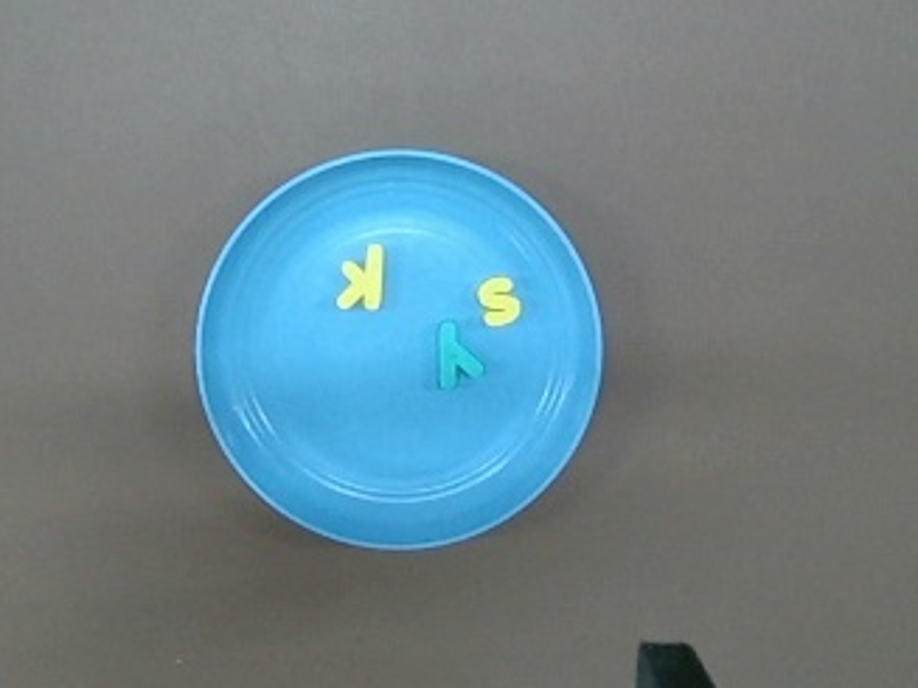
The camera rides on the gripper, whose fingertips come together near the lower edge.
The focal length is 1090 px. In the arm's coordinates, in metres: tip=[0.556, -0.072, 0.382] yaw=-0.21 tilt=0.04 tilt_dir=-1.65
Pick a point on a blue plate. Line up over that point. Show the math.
Blue plate: pixel (400, 329)
Going straight down, the gripper lands at: (364, 287)
Error right in the image ≈ 0.018 m
Error up in the image ≈ -0.022 m
Image right, in the arm's axes = (cos(yaw), sin(yaw)) = (cos(-0.21), sin(-0.21)) = (0.978, -0.208)
Image up, in the arm's axes = (-sin(yaw), cos(yaw)) = (0.208, 0.978)
Move = error right · image right + error up · image up = 0.018 · (0.978, -0.208) + (-0.022) · (0.208, 0.978) = (0.013, -0.025) m
Goal = tip + move = (0.556, -0.072) + (0.013, -0.025) = (0.569, -0.097) m
Length of the move = √(0.013² + (-0.025)²) = 0.028 m
Already lined up (within 0.02 m)? 0.028 ≥ 0.02, so no
